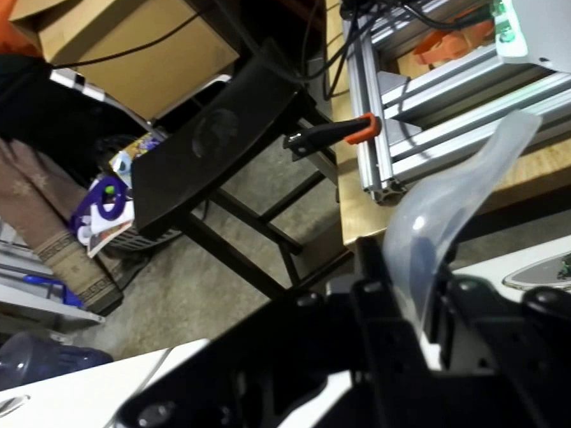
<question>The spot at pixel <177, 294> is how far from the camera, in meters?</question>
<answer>2.17 meters.</answer>
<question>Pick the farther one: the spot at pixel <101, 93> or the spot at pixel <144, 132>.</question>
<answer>The spot at pixel <144, 132>.</answer>
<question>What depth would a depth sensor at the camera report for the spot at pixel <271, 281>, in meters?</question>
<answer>1.30 meters.</answer>
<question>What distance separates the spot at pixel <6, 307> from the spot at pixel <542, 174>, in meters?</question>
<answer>2.56 meters.</answer>
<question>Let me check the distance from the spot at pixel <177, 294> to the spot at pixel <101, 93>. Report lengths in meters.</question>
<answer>0.99 meters.</answer>
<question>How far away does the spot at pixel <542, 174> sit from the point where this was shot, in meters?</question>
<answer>0.41 meters.</answer>
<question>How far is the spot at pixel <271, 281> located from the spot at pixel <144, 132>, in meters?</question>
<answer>1.93 meters.</answer>
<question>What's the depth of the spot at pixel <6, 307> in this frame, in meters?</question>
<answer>2.36 meters.</answer>
